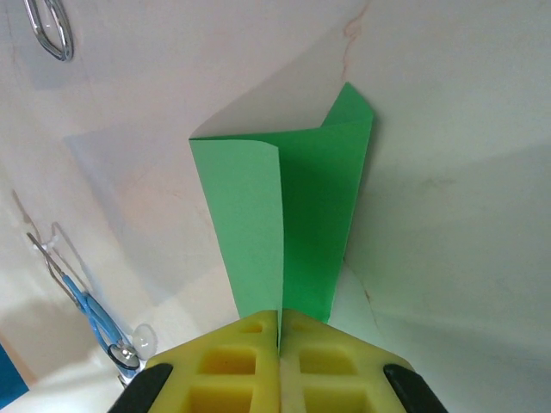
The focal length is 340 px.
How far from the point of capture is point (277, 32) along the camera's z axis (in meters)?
0.09

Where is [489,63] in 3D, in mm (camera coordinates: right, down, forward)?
(40, -26, 61)

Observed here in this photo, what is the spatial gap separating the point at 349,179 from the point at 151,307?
0.836ft

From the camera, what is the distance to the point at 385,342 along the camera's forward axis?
0.11m

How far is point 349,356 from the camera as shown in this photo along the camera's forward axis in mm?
69

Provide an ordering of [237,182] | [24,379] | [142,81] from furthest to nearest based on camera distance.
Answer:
[24,379], [142,81], [237,182]

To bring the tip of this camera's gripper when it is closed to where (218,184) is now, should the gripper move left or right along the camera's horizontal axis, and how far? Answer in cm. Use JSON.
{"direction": "left", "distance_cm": 2.4}

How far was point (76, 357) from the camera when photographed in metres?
0.64

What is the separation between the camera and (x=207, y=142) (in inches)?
5.01

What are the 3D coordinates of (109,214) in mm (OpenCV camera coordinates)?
(-129, 6, 264)

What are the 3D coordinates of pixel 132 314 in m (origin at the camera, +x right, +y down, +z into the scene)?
(-0.151, 0.115, 0.357)

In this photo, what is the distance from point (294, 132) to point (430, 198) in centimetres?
4.0

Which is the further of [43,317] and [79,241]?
[43,317]

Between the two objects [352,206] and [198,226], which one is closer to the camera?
[352,206]

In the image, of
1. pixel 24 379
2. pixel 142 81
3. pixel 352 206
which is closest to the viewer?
pixel 352 206

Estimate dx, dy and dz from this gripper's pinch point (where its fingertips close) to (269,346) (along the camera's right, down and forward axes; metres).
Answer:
(-0.002, -0.004, -0.024)

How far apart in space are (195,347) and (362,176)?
0.192 ft

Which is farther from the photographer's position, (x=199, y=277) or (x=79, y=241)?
(x=79, y=241)

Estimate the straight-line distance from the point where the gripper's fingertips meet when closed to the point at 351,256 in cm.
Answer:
3.1

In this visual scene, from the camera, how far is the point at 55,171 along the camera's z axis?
1.083ft

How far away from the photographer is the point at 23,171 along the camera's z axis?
464 millimetres

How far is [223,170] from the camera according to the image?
130 millimetres

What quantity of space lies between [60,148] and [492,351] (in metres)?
0.32

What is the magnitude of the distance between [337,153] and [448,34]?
0.04m

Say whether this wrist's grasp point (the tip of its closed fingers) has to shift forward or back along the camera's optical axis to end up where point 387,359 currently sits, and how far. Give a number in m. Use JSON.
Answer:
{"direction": "back", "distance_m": 0.029}

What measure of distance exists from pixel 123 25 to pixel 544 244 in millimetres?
161

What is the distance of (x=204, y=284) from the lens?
192 mm
